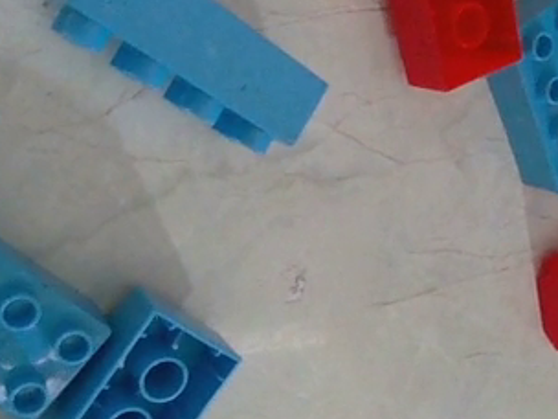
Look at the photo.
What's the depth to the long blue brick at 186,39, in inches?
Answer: 6.6 in
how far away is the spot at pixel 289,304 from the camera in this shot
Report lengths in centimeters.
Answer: 23.3 cm
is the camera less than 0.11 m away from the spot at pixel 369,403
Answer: No
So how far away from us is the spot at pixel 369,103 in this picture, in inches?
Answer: 9.0 in
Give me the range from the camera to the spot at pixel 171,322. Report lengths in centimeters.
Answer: 19.1 cm
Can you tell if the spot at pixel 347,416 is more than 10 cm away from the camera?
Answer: Yes
